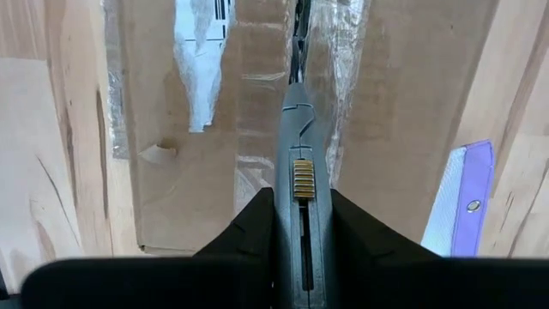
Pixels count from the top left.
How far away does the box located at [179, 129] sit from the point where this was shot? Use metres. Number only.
0.136

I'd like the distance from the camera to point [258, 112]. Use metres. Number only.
0.135

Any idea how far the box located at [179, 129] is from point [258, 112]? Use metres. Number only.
0.040

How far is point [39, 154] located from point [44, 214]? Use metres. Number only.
0.069

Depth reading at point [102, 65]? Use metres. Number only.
0.249

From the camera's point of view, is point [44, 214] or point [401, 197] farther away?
point [44, 214]

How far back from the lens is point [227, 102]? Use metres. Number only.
0.133

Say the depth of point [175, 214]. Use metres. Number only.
0.150

